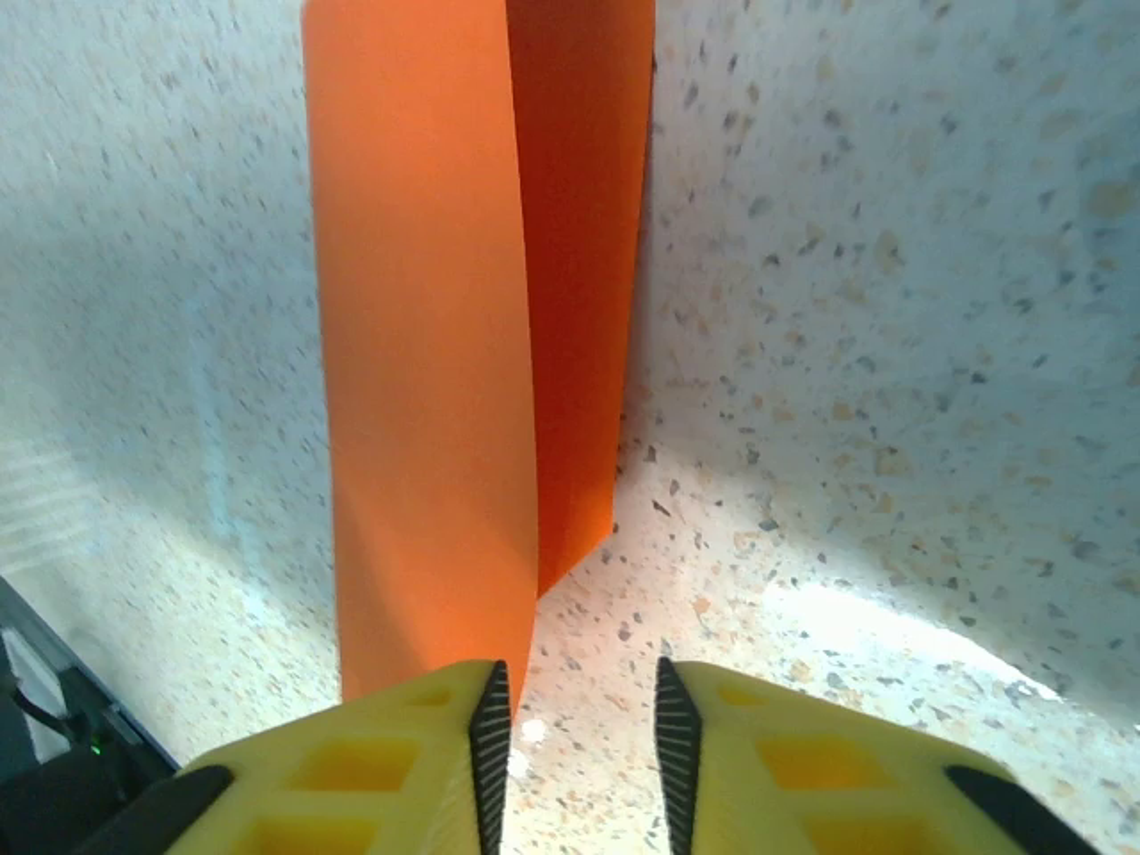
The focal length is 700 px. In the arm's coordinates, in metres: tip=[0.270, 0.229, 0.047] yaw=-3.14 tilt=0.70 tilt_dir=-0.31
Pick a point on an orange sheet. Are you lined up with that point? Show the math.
Orange sheet: pixel (476, 125)
Going straight down, the gripper lands at: (724, 582)
Gap right in the picture: about -0.048 m
Gap up in the picture: about 0.079 m
Picture right, in the arm's axes = (cos(yaw), sin(yaw)) = (cos(-3.14), sin(-3.14)) = (-1.000, -0.002)
Picture up, in the arm's axes = (-sin(yaw), cos(yaw)) = (0.002, -1.000)
Move = gap right * picture right + gap up * picture up = -0.048 * (-1.000, -0.002) + 0.079 * (0.002, -1.000) = (0.048, -0.079) m
Target = tip + move = (0.270, 0.229) + (0.048, -0.079) = (0.318, 0.150) m
Distance to move = sqrt(0.048^2 + (-0.079)^2) = 0.092 m
Lined up (within 0.02 m)? 0.092 >= 0.02, so no
